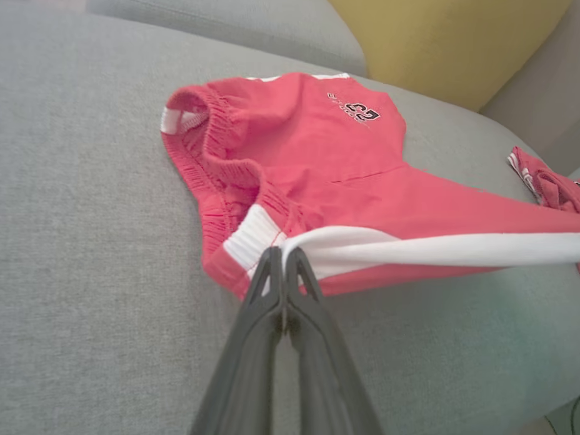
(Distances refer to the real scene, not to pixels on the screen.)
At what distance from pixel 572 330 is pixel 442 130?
30.0 centimetres

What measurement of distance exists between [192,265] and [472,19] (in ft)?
2.321

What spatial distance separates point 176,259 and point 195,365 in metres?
0.066

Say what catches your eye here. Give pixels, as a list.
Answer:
- garment (320, 172)

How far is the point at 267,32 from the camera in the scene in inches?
22.72

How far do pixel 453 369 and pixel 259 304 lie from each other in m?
0.233

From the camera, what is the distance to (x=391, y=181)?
0.286 meters

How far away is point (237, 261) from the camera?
116 mm

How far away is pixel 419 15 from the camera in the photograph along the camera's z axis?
63.2 cm

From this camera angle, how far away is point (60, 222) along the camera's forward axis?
0.583 feet

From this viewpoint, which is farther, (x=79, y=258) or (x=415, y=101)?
(x=415, y=101)

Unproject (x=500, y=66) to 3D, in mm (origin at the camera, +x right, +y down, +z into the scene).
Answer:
(477, -343, 697)

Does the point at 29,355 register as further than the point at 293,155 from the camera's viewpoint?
No

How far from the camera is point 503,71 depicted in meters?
0.714

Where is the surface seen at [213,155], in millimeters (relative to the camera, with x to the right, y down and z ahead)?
(-49, -39, 195)

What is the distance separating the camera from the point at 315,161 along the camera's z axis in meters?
0.273

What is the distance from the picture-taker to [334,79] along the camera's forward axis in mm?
392
